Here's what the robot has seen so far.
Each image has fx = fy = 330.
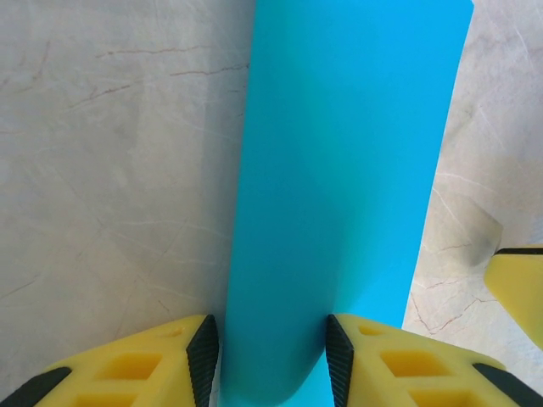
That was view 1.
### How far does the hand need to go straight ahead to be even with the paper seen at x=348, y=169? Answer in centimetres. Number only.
2.1

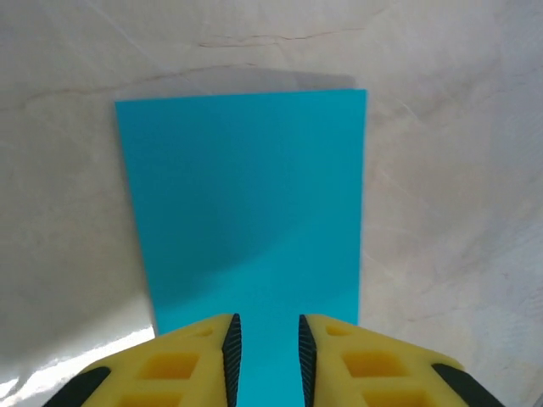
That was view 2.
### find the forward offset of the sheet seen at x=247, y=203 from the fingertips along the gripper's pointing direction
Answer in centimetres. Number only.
3.8

